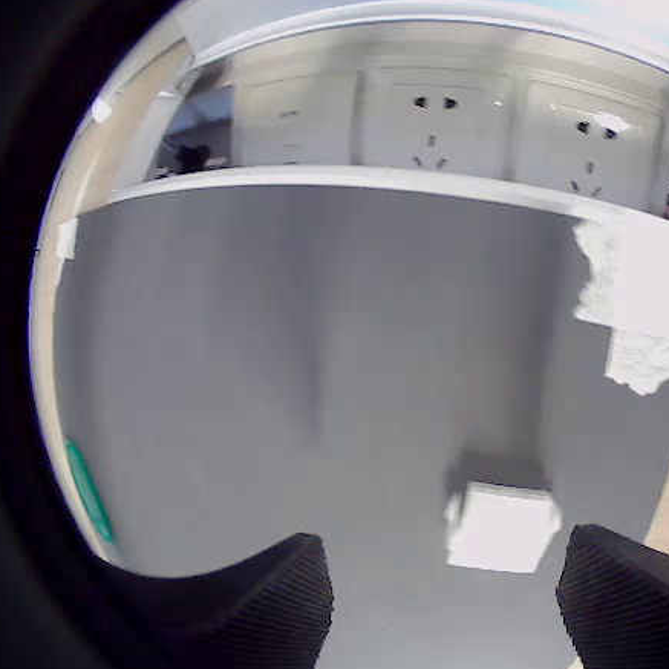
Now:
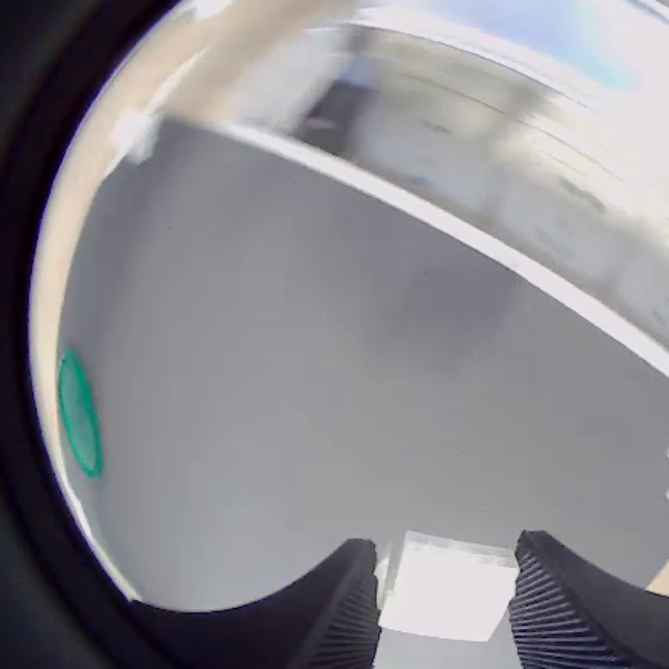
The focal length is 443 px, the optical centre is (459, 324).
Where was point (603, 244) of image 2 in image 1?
[484, 136]
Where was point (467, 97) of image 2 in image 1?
[309, 75]
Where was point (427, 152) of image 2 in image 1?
[294, 135]
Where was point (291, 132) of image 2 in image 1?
[155, 171]
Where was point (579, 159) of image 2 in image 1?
[424, 74]
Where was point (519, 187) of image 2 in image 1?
[380, 123]
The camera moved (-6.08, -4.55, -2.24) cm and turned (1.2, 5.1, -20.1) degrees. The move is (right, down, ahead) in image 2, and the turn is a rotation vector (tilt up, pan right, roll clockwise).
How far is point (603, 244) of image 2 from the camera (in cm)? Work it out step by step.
In image 1: (484, 136)
Lens distortion: too large to triangulate
Estimated depth ≈ 25.7 cm
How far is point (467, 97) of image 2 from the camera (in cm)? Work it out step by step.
In image 1: (309, 75)
Lens distortion: too large to triangulate
Estimated depth ≈ 23.6 cm
